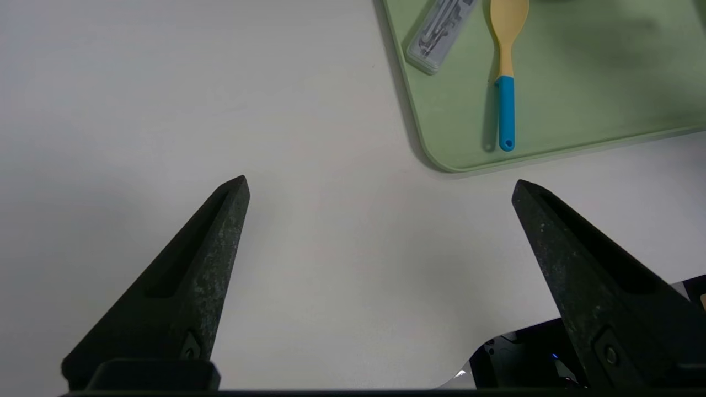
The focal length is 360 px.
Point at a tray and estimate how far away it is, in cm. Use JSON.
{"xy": [578, 83], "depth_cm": 36.0}
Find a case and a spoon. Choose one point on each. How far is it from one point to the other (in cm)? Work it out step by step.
Case: pixel (438, 33), depth ≈ 33.1 cm
Spoon: pixel (504, 71), depth ≈ 33.6 cm
Offset in the image plane ≈ 7.2 cm
Depth offset = 33.6 − 33.1 = 0.5 cm
Straight-line distance = √(offset in the image plane² + depth offset²) = √(7.2² + 0.5²) = 7.2 cm
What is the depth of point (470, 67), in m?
0.343
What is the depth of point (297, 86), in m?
0.313
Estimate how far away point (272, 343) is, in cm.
27.1
